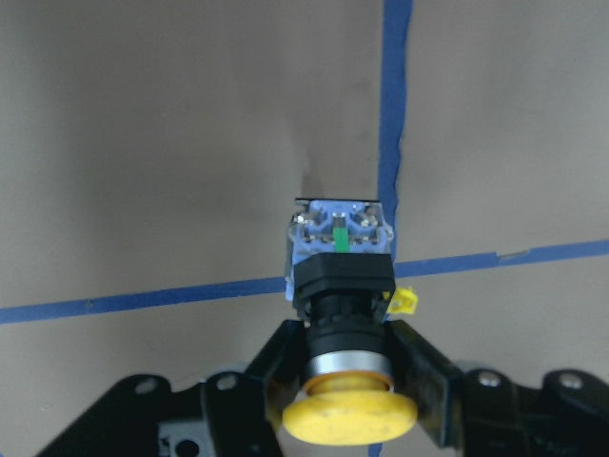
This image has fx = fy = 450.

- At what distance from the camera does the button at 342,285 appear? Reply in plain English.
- 0.14 m, roughly.
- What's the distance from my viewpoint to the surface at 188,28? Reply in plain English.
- It's roughly 0.16 m from the lens.
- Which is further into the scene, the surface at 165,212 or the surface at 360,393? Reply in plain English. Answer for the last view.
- The surface at 165,212 is further away.
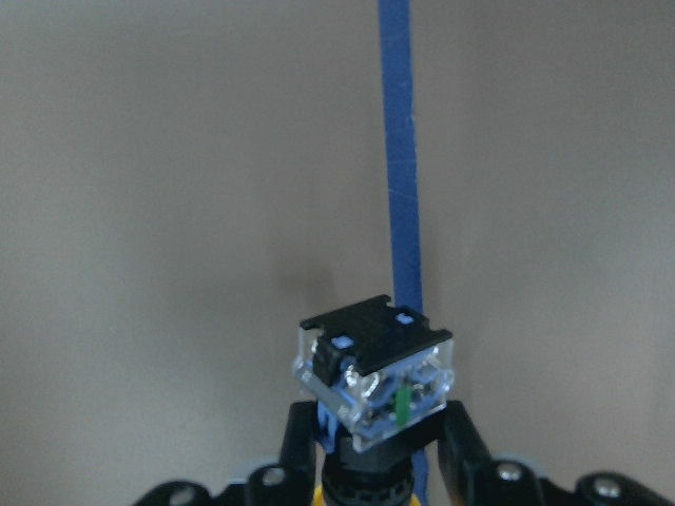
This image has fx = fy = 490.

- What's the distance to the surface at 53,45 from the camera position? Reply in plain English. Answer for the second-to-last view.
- The camera is 0.16 m from the surface at 53,45.
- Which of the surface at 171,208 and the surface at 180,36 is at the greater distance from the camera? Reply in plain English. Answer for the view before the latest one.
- I'd go with the surface at 171,208.
